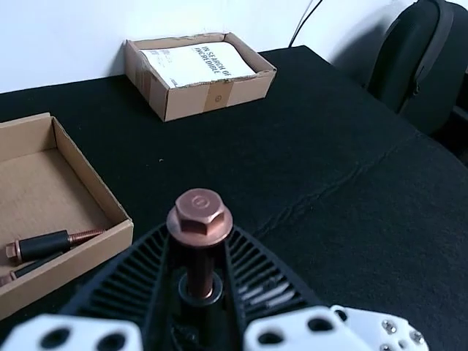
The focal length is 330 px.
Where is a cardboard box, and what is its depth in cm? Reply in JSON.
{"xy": [176, 102], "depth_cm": 40.4}
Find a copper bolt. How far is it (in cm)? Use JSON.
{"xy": [199, 219], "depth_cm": 10.2}
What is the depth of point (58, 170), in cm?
33.3
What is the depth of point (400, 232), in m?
0.392
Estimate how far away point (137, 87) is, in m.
0.438
